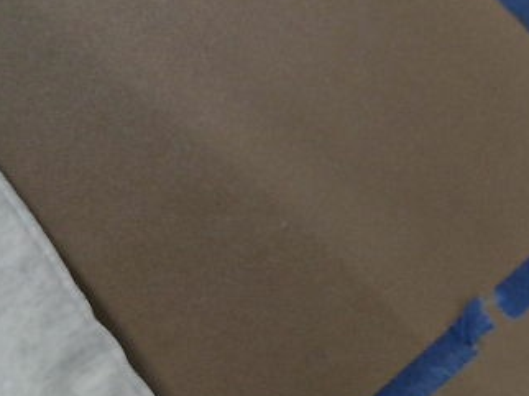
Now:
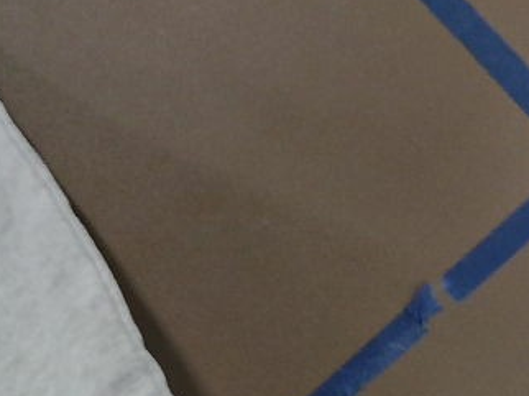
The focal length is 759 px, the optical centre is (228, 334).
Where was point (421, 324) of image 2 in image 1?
[469, 345]
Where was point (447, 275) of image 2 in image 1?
[500, 287]
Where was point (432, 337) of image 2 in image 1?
[482, 362]
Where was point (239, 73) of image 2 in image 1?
[252, 49]
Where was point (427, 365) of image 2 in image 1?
[477, 395]
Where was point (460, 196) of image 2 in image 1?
[515, 195]
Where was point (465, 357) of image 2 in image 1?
[522, 386]
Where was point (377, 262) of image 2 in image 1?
[416, 272]
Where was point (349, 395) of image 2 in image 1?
out of view
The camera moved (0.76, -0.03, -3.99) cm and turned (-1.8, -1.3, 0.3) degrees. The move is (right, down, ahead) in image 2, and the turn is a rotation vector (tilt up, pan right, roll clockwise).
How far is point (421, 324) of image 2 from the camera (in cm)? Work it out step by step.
In image 1: (469, 345)
Lens distortion: small
With the camera's turn undone = (469, 345) rotated by (1.8, 1.3, -0.3) degrees = (488, 320)
Disparity in x = 488 − 421 = 67 px
Pixels from centre = 488 − 228 = 260 px
Depth = (focal length × move right − pixels from centre × move ahead) / disparity = (759 × 0.76 − 260 × (-3.99)) / 67 = (576.84 − (-1037.4)) / 67 = 1614.24 / 67 = 24.1 cm
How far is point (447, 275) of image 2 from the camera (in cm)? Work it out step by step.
In image 1: (500, 287)
Lens distortion: small
With the camera's turn undone = (500, 287) rotated by (1.8, 1.3, -0.3) degrees = (520, 261)
Disparity in x = 520 − 447 = 73 px
Pixels from centre = 520 − 228 = 292 px
Depth = (focal length × move right − pixels from centre × move ahead) / disparity = (759 × 0.76 − 292 × (-3.99)) / 73 = (576.84 − (-1165.08)) / 73 = 1741.92 / 73 = 23.9 cm
